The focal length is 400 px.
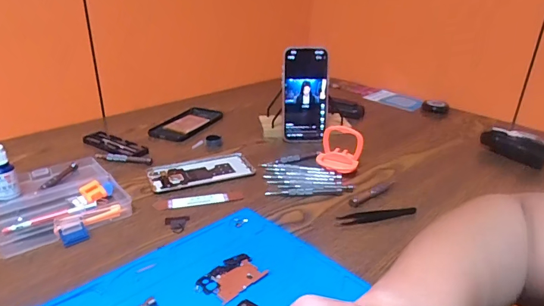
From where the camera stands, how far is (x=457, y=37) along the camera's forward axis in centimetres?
66.5

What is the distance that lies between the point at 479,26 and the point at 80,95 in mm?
768

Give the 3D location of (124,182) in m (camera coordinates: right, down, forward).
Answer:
(-0.215, 0.043, 0.580)

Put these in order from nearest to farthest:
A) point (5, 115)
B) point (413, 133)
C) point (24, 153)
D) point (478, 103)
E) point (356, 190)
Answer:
point (356, 190)
point (24, 153)
point (413, 133)
point (5, 115)
point (478, 103)

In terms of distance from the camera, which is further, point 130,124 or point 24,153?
point 130,124

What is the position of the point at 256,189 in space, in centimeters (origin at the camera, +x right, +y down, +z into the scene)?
(-2.2, 5.2, 56.7)

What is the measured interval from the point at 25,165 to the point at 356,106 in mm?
628

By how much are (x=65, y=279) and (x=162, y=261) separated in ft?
0.32

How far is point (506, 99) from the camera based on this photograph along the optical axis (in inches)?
36.73

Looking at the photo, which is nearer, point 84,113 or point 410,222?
point 410,222

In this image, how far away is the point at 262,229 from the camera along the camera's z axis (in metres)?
0.48

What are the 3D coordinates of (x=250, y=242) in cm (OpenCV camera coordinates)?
(-2.4, 10.3, 45.6)

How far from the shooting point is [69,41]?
0.76 metres

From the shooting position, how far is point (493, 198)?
38.5cm

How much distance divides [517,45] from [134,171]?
0.76 m

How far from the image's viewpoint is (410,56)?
0.67 m

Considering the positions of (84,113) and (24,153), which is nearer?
(24,153)

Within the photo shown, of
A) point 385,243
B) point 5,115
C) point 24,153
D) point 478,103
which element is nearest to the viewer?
point 385,243

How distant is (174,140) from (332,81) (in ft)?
1.66

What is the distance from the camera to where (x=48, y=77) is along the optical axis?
809 millimetres

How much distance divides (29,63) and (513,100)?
1076 mm

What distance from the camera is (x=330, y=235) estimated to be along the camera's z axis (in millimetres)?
477

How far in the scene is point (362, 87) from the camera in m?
1.02
